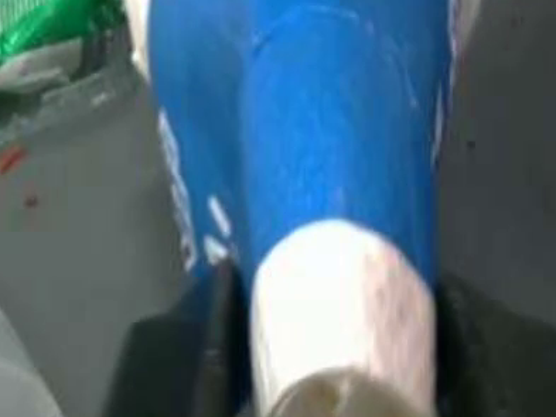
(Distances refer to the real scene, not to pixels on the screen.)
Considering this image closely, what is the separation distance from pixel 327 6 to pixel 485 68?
4.64 inches

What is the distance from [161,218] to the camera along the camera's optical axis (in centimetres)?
22.3

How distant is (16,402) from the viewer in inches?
4.94

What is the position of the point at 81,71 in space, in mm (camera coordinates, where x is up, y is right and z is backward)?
(44, -85, -303)

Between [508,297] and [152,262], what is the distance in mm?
105

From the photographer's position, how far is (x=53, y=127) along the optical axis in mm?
289

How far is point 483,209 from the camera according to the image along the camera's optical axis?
0.183 metres

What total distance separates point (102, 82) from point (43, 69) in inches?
1.13

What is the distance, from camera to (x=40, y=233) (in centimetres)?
23.9

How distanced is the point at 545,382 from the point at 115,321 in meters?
0.127

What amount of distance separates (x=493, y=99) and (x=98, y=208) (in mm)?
133

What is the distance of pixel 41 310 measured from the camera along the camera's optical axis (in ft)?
0.684

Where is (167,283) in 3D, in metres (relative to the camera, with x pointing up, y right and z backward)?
(-0.017, -0.032, -0.199)

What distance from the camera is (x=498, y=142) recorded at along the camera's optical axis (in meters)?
0.201

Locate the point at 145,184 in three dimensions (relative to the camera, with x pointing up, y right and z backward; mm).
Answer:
(6, -46, -241)

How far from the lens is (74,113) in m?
0.291

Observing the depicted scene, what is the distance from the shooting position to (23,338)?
0.662 ft
